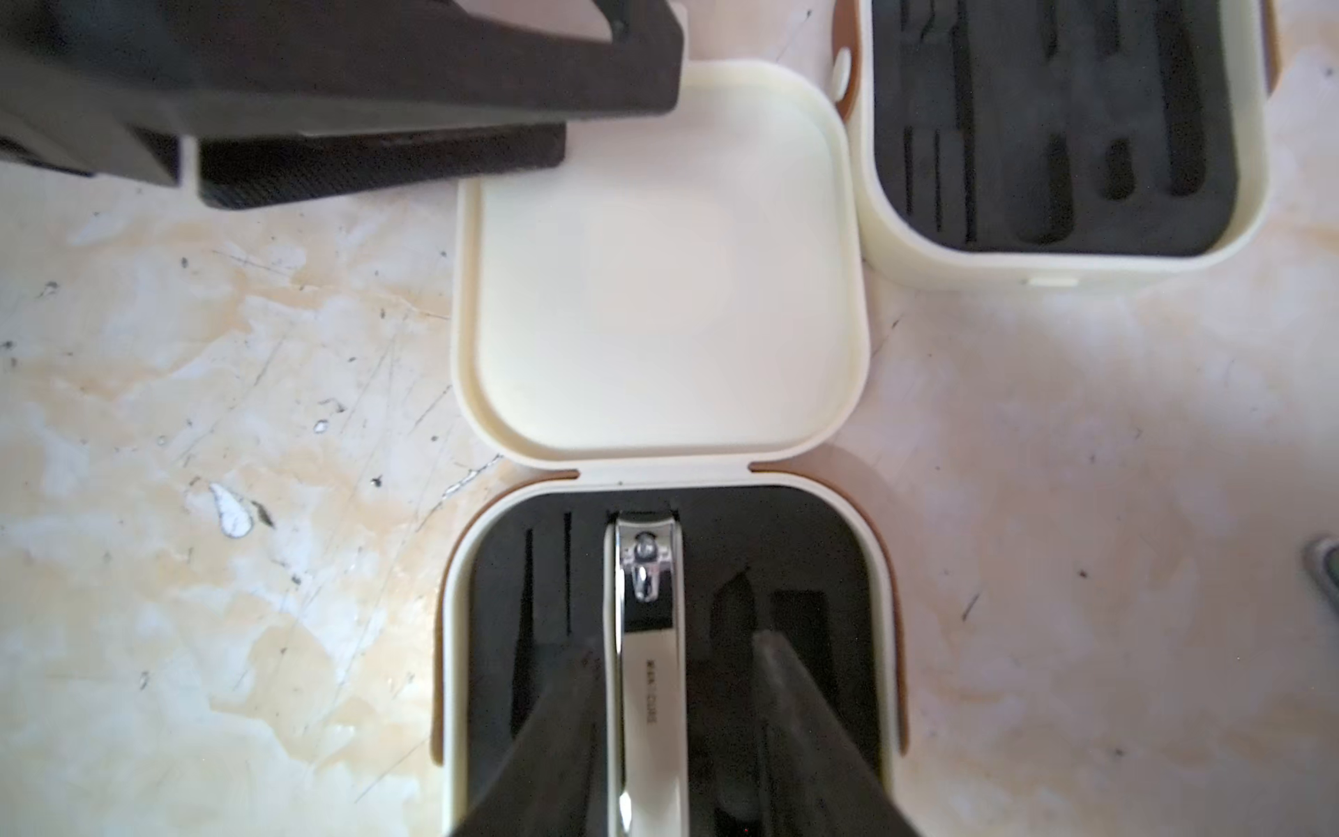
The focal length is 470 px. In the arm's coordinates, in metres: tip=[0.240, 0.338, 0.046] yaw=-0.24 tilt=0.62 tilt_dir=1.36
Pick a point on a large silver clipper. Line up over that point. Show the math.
Large silver clipper: pixel (649, 696)
Where the gripper would land: (673, 650)
Error right in the image ≈ -0.006 m
Error up in the image ≈ -0.011 m
Image right, in the arm's axes = (cos(yaw), sin(yaw)) = (cos(-0.24), sin(-0.24)) = (0.971, -0.238)
Image up, in the arm's axes = (-sin(yaw), cos(yaw)) = (0.238, 0.971)
Move = error right × image right + error up × image up = -0.006 × (0.971, -0.238) + (-0.011) × (0.238, 0.971) = (-0.008, -0.009) m
Target = tip + move = (0.240, 0.338) + (-0.008, -0.009) = (0.232, 0.329) m
Length of the move = √((-0.008)² + (-0.009)²) = 0.012 m
Lined up before moving (within 0.02 m)? 0.012 < 0.02, so yes
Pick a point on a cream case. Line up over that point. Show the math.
Cream case: pixel (888, 616)
Where the gripper would land: (673, 650)
Error right in the image ≈ 0.054 m
Error up in the image ≈ 0.007 m
Image right, in the arm's axes = (cos(yaw), sin(yaw)) = (cos(-0.24), sin(-0.24)) = (0.971, -0.238)
Image up, in the arm's axes = (-sin(yaw), cos(yaw)) = (0.238, 0.971)
Move = error right × image right + error up × image up = 0.054 × (0.971, -0.238) + 0.007 × (0.238, 0.971) = (0.054, -0.006) m
Target = tip + move = (0.240, 0.338) + (0.054, -0.006) = (0.294, 0.332) m
Length of the move = √(0.054² + (-0.006)²) = 0.054 m
Lined up before moving (within 0.02 m)? 0.054 ≥ 0.02, so no
